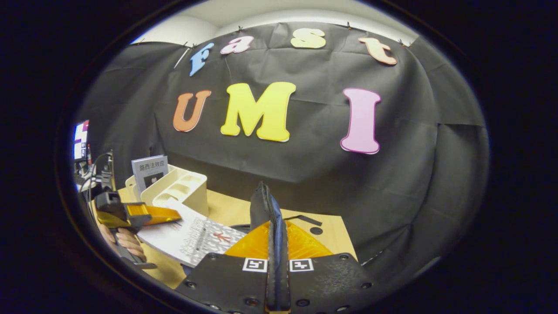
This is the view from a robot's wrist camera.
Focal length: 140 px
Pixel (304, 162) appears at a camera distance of 57.1 cm.
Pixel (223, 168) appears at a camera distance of 69.3 cm.
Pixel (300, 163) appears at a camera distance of 57.8 cm.
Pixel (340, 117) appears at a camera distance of 48.0 cm.
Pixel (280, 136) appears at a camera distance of 58.7 cm.
